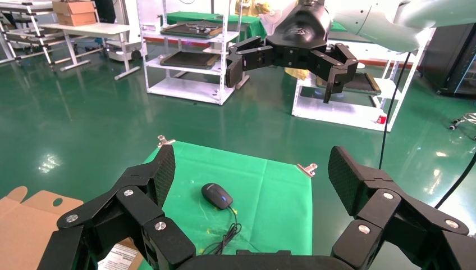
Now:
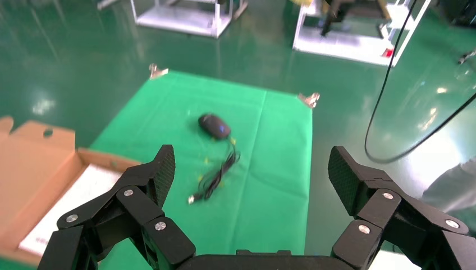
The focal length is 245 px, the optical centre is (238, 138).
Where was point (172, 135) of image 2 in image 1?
[174, 204]
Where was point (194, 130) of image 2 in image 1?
[197, 199]
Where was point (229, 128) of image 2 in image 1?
[231, 198]
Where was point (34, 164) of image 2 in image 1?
[38, 234]
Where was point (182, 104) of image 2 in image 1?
[186, 173]
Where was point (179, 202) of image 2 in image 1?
out of view
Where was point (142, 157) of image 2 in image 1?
hidden
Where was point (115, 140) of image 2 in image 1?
hidden
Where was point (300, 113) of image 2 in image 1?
[299, 183]
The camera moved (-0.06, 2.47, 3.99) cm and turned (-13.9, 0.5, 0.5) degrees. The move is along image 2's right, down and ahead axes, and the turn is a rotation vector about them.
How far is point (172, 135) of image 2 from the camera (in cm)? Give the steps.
Same point in image 1: (174, 204)
Lens distortion: small
With the camera's turn undone = (174, 204) rotated by (13.9, -0.5, -0.5) degrees = (174, 144)
Disparity in y = 144 − 135 = 9 px, too small to triangulate
Depth by eye ≈ 66.3 cm
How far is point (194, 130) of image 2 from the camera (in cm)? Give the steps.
Same point in image 1: (197, 199)
Lens distortion: small
With the camera's turn undone = (197, 199) rotated by (13.9, -0.5, -0.5) degrees = (196, 139)
Disparity in y = 139 − 130 = 9 px, too small to triangulate
Depth by eye ≈ 68.2 cm
